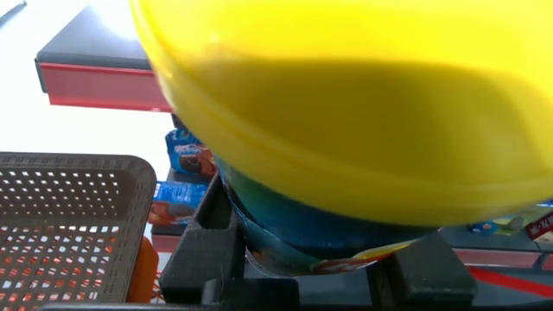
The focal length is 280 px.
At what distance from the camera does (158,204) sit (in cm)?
50.6

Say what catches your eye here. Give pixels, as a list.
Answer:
- yellow lid (346, 104)
- brown cart basket (69, 225)

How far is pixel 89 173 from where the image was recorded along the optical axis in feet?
0.85

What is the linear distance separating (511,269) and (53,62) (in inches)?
37.04

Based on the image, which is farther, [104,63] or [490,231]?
[490,231]

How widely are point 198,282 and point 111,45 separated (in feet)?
0.92

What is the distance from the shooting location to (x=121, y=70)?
25.4 centimetres

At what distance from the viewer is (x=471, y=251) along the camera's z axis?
0.65 m

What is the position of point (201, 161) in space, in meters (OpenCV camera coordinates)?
(-0.162, 0.000, 0.596)

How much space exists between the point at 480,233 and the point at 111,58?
799mm

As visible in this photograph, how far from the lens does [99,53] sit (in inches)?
10.14

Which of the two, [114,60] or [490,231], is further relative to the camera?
[490,231]

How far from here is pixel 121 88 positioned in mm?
261

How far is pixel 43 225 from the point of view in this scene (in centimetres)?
29.0

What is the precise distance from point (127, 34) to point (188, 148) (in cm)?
32.4

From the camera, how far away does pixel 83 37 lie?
0.891 feet

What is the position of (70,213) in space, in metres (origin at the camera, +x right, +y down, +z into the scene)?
(-0.212, 0.053, 0.285)
